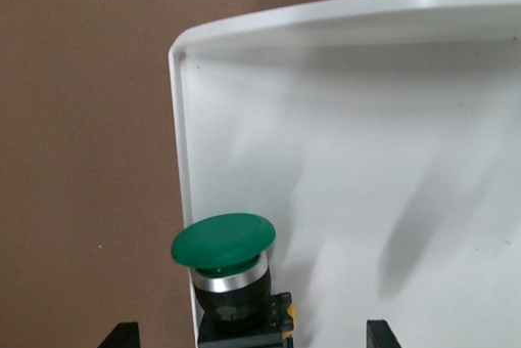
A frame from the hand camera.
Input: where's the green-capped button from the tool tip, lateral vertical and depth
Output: Left by 9mm / up by 42mm / back by 21mm.
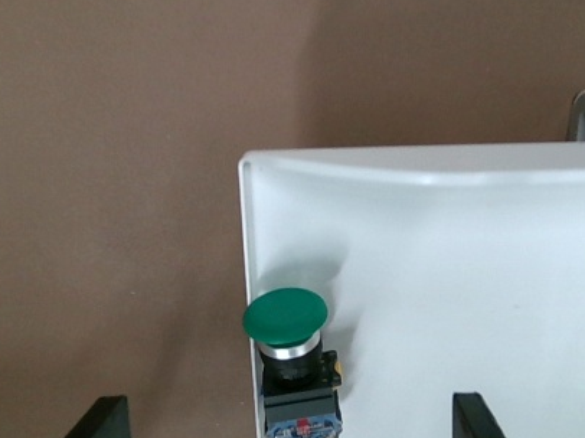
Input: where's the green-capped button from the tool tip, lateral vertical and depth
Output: Left by 7mm / up by 2mm / forward by 78mm.
